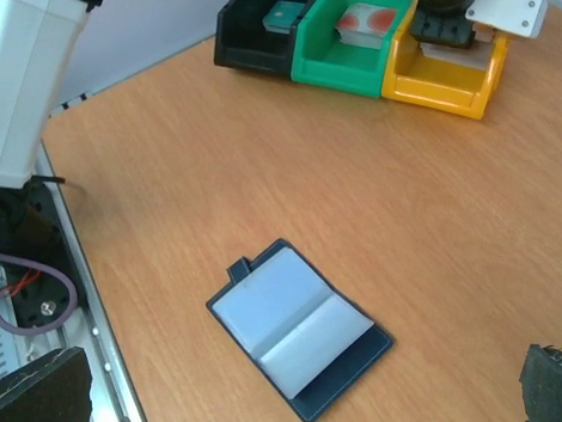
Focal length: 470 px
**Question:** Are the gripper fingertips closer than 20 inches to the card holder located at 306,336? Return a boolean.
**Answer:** true

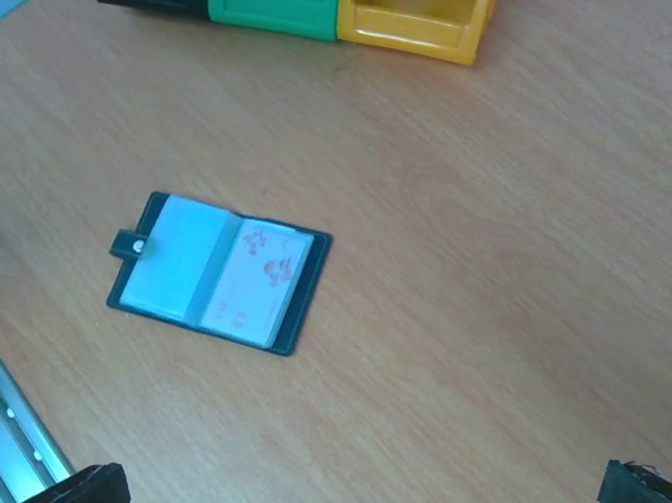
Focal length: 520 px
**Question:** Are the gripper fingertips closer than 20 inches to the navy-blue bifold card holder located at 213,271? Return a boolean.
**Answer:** true

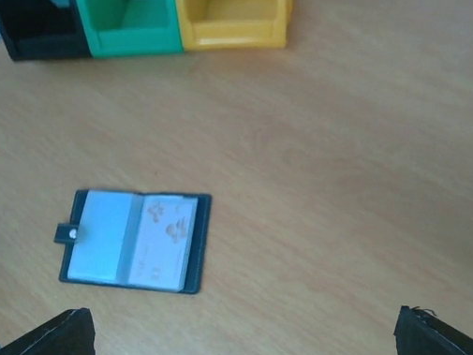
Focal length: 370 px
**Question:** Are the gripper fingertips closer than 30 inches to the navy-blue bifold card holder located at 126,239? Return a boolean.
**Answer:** true

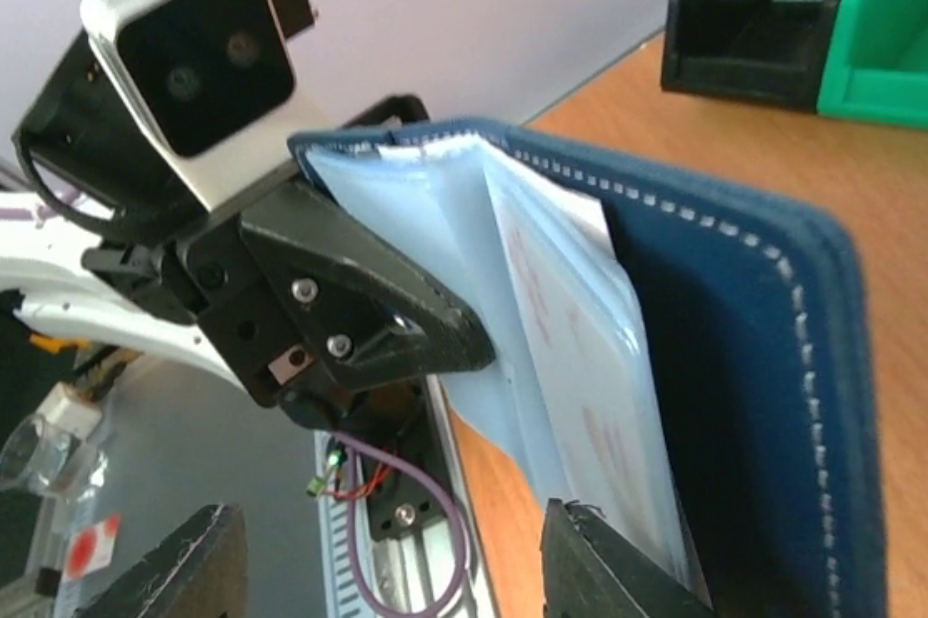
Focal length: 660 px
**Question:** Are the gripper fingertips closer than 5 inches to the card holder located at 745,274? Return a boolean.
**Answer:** true

